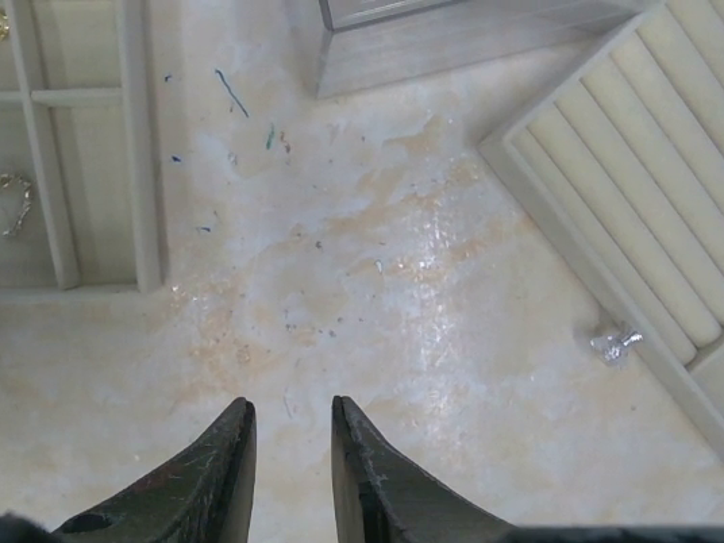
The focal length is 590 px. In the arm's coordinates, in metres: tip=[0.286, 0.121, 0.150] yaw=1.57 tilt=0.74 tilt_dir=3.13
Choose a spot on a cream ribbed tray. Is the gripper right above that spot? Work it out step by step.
Cream ribbed tray: pixel (688, 165)
Going straight down, the gripper lands at: (293, 335)
Error right in the image ≈ 0.176 m
Error up in the image ≈ 0.080 m
Image right, in the arm's axes = (cos(yaw), sin(yaw)) = (cos(1.57), sin(1.57)) = (0.001, 1.000)
Image up, in the arm's axes = (-sin(yaw), cos(yaw)) = (-1.000, 0.001)
Move = error right × image right + error up × image up = 0.176 × (0.001, 1.000) + 0.080 × (-1.000, 0.001) = (-0.080, 0.176) m
Target = tip + move = (0.286, 0.121) + (-0.080, 0.176) = (0.206, 0.297) m
Distance to move = √((-0.080)² + 0.176²) = 0.193 m
Lined up (within 0.02 m)? 0.193 ≥ 0.02, so no
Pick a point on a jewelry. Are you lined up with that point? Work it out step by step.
Jewelry: pixel (3, 181)
Going straight down, the gripper lands at: (293, 335)
Error right in the image ≈ -0.133 m
Error up in the image ≈ 0.071 m
Image right, in the arm's axes = (cos(yaw), sin(yaw)) = (cos(1.57), sin(1.57)) = (0.001, 1.000)
Image up, in the arm's axes = (-sin(yaw), cos(yaw)) = (-1.000, 0.001)
Move = error right × image right + error up × image up = -0.133 × (0.001, 1.000) + 0.071 × (-1.000, 0.001) = (-0.071, -0.133) m
Target = tip + move = (0.286, 0.121) + (-0.071, -0.133) = (0.215, -0.012) m
Distance to move = √((-0.071)² + (-0.133)²) = 0.151 m
Lined up (within 0.02 m)? 0.151 ≥ 0.02, so no
